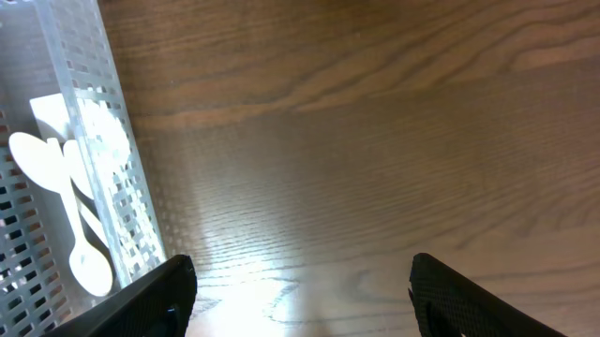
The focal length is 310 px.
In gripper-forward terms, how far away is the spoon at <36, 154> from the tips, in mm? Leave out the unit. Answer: 182
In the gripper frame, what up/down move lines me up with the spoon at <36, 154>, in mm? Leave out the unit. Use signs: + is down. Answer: 33
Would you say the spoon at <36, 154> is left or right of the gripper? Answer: left
